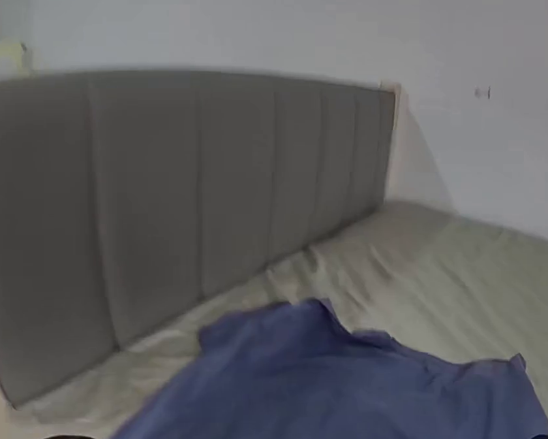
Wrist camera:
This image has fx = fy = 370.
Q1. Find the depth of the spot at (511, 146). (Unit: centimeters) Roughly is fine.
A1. The spot at (511, 146) sits about 94 centimeters away.

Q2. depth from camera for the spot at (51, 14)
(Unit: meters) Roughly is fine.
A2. 2.59 meters from the camera.

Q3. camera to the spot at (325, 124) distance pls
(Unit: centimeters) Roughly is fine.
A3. Maybe 72 centimeters.

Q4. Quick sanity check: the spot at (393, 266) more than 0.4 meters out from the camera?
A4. Yep

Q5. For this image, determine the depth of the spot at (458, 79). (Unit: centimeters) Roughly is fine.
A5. 99 centimeters, roughly.

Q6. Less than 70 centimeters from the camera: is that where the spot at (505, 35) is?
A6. Nope

